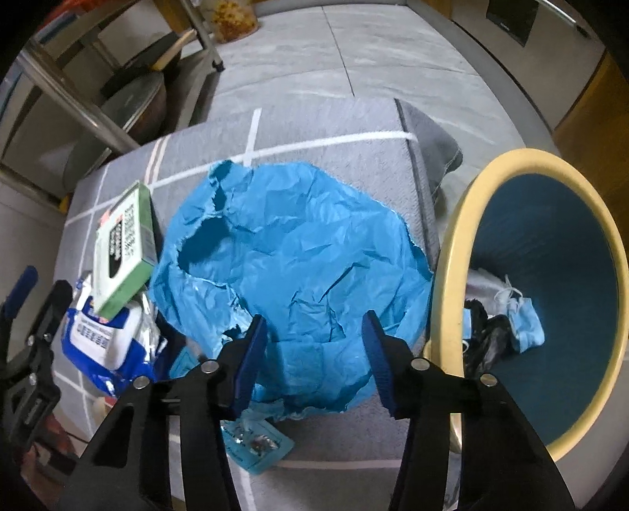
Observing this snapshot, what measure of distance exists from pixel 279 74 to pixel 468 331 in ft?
2.44

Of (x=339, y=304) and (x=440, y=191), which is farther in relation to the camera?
(x=440, y=191)

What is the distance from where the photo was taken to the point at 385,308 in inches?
5.08

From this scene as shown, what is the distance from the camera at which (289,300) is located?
0.13 meters

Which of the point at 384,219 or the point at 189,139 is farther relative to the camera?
the point at 189,139

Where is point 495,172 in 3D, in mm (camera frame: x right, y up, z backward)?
(118, 57, -119)

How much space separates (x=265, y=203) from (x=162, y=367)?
5.44 inches

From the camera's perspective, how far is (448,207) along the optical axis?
384 mm

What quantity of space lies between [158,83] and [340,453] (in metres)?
0.59

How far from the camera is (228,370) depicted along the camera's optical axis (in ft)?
0.25

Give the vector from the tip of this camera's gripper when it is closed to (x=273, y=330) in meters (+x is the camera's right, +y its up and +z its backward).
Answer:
(-0.024, -0.003, 0.000)

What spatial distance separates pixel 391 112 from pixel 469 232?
13.1 cm

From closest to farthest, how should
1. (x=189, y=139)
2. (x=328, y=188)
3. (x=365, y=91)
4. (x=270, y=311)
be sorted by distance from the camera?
(x=270, y=311) → (x=328, y=188) → (x=189, y=139) → (x=365, y=91)

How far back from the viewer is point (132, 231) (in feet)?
0.48

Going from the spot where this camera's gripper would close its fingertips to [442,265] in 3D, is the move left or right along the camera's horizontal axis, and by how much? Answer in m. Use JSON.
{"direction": "right", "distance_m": 0.067}

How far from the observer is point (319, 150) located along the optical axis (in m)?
0.18

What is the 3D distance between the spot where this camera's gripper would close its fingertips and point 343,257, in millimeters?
42

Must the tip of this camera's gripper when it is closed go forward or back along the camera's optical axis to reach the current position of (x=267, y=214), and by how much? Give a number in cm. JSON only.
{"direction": "forward", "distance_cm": 3.0}

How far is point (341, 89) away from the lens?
0.49 m

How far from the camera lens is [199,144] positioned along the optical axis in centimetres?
20.4

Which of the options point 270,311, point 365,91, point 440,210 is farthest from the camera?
point 365,91

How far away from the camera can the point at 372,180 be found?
0.538 ft

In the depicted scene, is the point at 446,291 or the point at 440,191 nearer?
the point at 446,291

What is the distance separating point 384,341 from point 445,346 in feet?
0.14

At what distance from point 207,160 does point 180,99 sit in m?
0.43

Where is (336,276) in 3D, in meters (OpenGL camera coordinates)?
(0.012, -0.009, -0.133)

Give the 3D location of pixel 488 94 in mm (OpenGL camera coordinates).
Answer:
(501, 477, -434)
